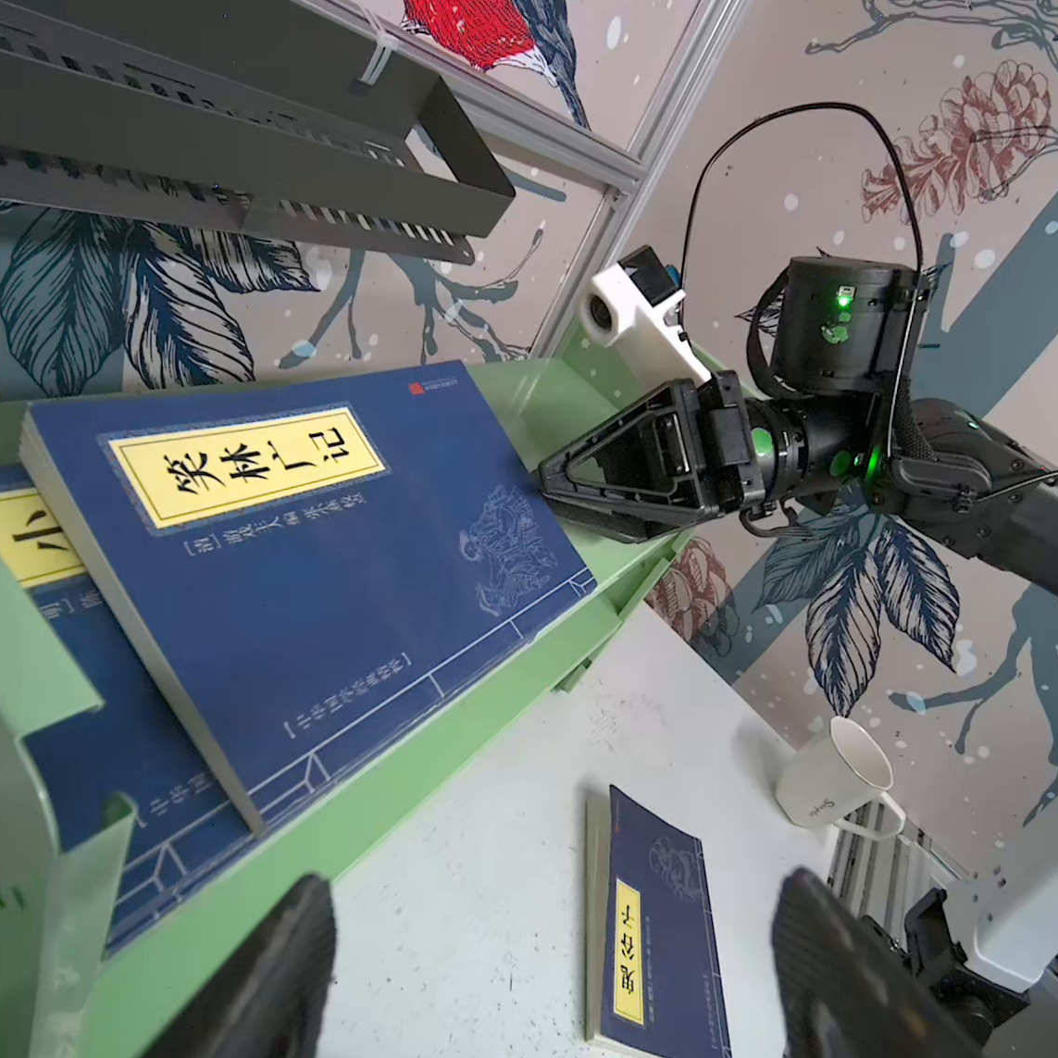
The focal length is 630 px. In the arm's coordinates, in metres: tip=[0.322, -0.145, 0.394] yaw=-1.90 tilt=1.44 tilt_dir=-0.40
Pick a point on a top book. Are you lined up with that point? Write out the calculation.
Top book: pixel (303, 567)
Going straight down, the gripper lands: below the image
Gap right in the image ≈ -0.058 m
Gap up in the image ≈ 0.122 m
Image right, in the arm's axes = (cos(yaw), sin(yaw)) = (cos(-1.90), sin(-1.90)) = (-0.323, -0.946)
Image up, in the arm's axes = (-sin(yaw), cos(yaw)) = (0.946, -0.323)
Move = gap right × image right + gap up × image up = -0.058 × (-0.323, -0.946) + 0.122 × (0.946, -0.323) = (0.134, 0.015) m
Goal = tip + move = (0.322, -0.145) + (0.134, 0.015) = (0.456, -0.130) m
Length of the move = √(0.134² + 0.015²) = 0.135 m
Lined up (within 0.02 m)? 0.135 ≥ 0.02, so no
